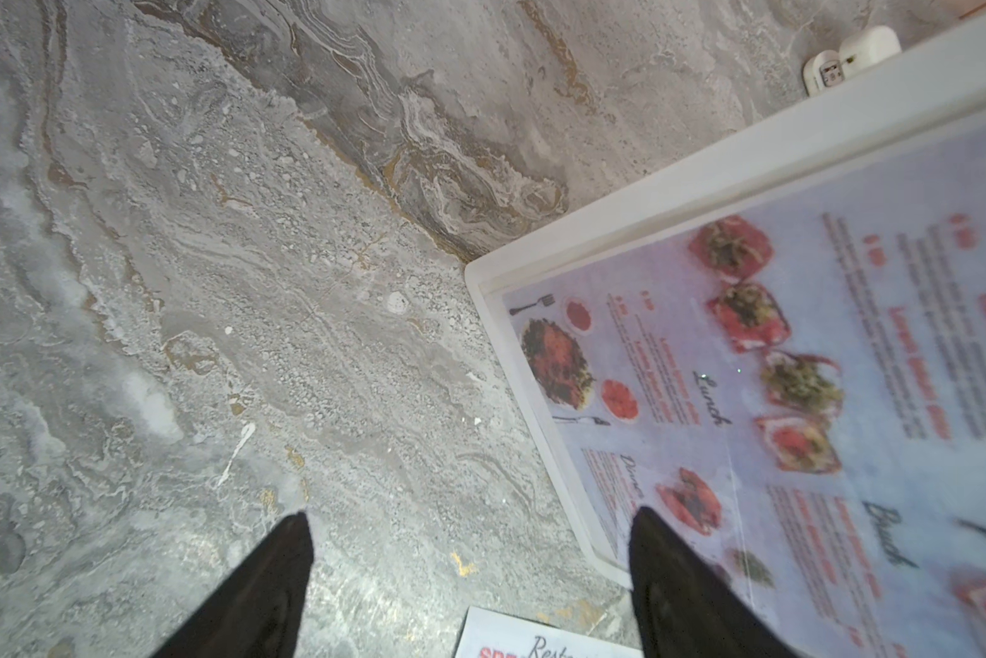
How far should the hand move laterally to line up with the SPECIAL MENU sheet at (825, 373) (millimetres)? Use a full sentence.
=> The left/right gap between the gripper fingers and the SPECIAL MENU sheet at (825, 373) measures 85 mm right.
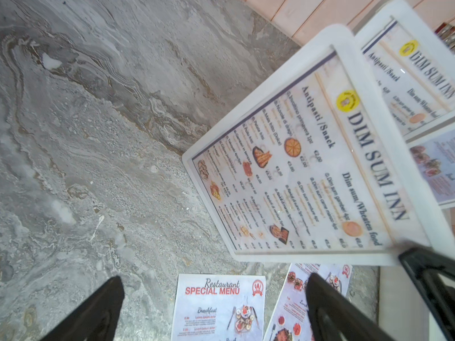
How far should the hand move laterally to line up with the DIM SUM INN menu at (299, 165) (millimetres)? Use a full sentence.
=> The left/right gap between the gripper fingers and the DIM SUM INN menu at (299, 165) measures 77 mm right.
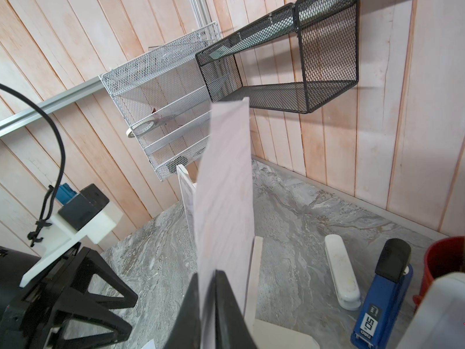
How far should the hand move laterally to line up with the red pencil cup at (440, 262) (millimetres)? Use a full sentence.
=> The left/right gap between the gripper fingers and the red pencil cup at (440, 262) measures 272 mm right.
